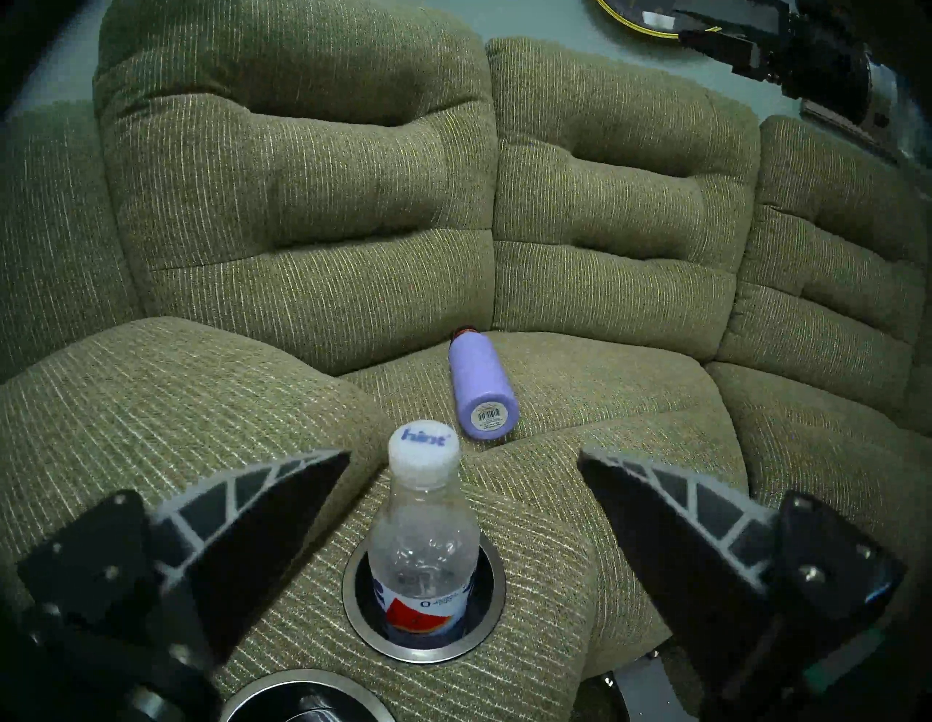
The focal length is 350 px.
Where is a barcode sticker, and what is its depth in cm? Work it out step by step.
Pixel: (487, 415)
Edge pixels: (470, 416), (508, 416)
Span in the image = 508 − 470 = 38 px
Real span ≈ 4.6 cm
Depth = focal length × real span ÷ span in the image = 350 × 4.6 ÷ 38 = 42.4 cm
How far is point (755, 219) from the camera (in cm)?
74.6
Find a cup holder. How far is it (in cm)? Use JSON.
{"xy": [484, 630], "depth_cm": 19.8}
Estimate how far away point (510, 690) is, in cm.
16.9
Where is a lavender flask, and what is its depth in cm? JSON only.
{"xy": [480, 383], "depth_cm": 43.2}
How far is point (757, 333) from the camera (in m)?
0.77
